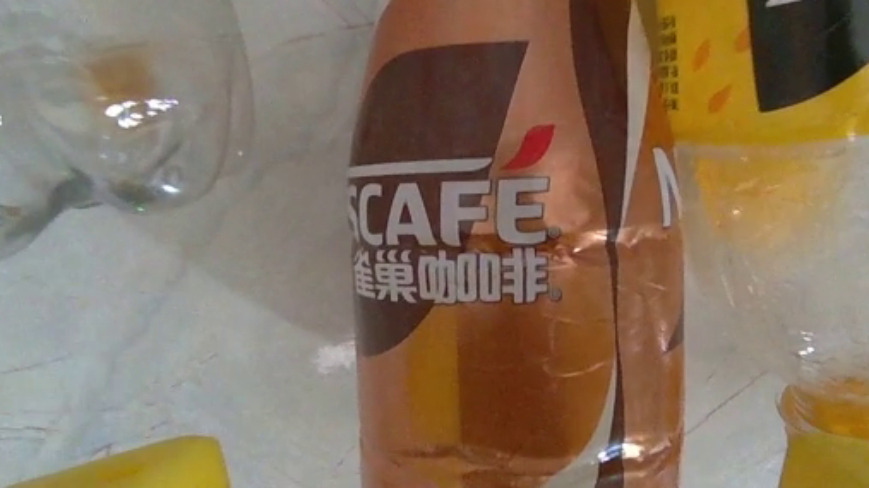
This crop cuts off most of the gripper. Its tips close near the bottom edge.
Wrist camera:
The TCP reaches the brown coffee bottle located at 508,317 after a tool-frame translation of 1 millimeter right, 17 millimeters up and 12 millimeters forward.
